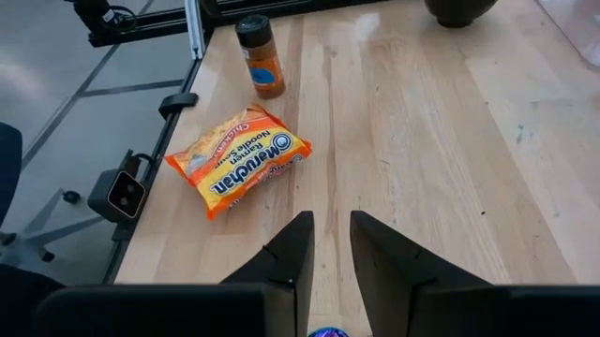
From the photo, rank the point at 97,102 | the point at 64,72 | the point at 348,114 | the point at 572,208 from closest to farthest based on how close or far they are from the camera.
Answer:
the point at 572,208 < the point at 348,114 < the point at 97,102 < the point at 64,72

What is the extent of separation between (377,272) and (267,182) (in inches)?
11.17

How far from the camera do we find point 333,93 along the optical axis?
432 mm

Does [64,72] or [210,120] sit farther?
[64,72]

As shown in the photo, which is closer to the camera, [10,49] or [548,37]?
[548,37]

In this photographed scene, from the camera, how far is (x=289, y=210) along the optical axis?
328 mm

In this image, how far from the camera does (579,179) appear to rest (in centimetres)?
29.2

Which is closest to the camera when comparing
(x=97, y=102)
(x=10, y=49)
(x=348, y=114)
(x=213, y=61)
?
(x=348, y=114)

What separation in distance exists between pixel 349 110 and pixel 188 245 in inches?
10.12

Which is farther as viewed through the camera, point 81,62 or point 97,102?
point 81,62

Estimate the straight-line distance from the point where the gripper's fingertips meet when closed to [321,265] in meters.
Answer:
0.189

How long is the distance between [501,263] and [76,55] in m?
3.449

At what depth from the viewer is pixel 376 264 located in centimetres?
7.9

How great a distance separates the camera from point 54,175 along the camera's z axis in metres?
1.754

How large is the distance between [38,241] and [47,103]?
148.9cm

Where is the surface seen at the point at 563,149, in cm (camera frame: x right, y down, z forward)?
(27.5, -2.2, 31.4)

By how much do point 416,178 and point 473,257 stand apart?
0.311ft

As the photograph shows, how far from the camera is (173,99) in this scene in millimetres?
478

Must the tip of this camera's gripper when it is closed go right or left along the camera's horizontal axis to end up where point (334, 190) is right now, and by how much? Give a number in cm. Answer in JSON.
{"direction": "right", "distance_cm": 2.6}

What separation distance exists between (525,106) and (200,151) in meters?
0.388

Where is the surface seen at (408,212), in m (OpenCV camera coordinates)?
(0.107, 0.041, 0.302)

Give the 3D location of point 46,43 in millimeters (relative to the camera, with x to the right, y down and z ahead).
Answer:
(-2501, -1251, 2952)

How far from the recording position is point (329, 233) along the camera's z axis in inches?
11.92

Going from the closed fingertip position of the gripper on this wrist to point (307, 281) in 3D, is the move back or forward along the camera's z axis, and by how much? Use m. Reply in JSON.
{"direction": "back", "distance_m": 0.031}

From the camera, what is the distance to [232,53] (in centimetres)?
54.8

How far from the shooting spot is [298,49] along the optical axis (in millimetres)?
519

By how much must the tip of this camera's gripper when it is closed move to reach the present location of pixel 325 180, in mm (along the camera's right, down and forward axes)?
(17, -8, 234)
